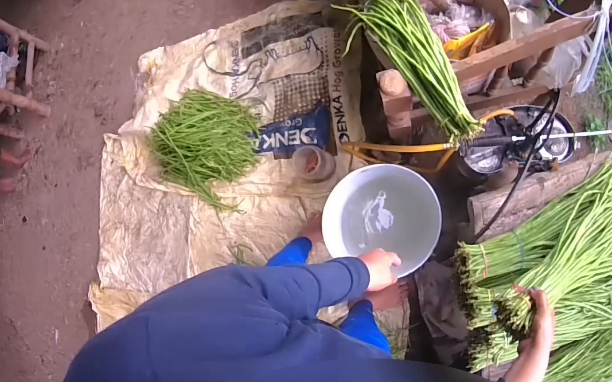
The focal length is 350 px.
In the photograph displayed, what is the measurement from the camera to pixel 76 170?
1.707m

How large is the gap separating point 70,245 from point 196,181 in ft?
3.365

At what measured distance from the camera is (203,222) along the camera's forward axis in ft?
4.819

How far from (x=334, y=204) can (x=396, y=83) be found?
42.3cm

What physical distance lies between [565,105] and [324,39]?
41.57 inches

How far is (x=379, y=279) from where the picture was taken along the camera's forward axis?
55.4 centimetres

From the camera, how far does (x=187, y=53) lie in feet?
5.243

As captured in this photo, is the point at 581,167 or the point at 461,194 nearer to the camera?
the point at 581,167

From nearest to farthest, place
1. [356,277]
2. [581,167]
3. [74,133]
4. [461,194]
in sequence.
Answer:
1. [356,277]
2. [581,167]
3. [461,194]
4. [74,133]

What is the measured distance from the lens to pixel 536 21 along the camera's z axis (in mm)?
698

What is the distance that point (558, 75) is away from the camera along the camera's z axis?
75.7cm

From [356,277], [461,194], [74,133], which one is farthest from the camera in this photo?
[74,133]

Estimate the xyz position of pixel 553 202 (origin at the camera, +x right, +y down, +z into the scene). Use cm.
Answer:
(61.8, 5.2, 72.3)

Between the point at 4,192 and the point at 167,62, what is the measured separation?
1691 millimetres

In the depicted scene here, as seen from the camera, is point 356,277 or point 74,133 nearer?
point 356,277

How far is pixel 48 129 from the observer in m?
1.813

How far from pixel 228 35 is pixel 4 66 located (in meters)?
1.560

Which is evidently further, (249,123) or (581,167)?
(249,123)

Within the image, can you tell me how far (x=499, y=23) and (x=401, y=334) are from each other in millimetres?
1113

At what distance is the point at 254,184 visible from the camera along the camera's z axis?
1.410 metres

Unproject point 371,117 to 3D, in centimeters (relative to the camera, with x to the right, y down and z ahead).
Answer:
(26.0, -28.5, 134.2)

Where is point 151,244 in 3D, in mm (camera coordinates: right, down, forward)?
(-721, 272, 1544)

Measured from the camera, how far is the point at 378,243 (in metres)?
1.167
